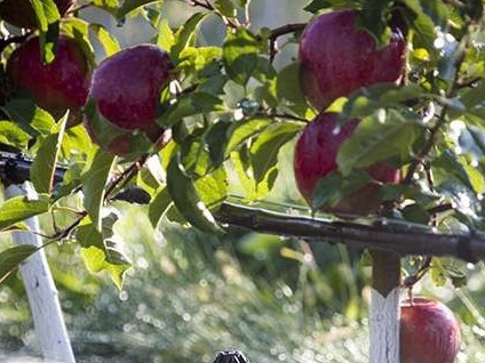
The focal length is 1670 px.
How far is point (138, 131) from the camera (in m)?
1.208
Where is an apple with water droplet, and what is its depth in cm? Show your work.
Position in the image: (132, 93)
Edges: (116, 152), (144, 45)
Size in the image = sqrt((144 - 116)**2 + (152 - 45)**2) = 111 px
Actual size ~ 8.0 cm
Depth = focal length * actual size / size in the image = 1670 * 8.0 / 111 = 120.4 cm
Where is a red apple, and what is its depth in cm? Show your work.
Position in the image: (326, 163)
Edges: (302, 131), (378, 208)
Size in the image = sqrt((378 - 302)**2 + (208 - 131)**2) = 108 px
Actual size ~ 7.5 cm
Depth = focal length * actual size / size in the image = 1670 * 7.5 / 108 = 116.0 cm
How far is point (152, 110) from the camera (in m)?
1.201
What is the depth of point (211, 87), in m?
1.162
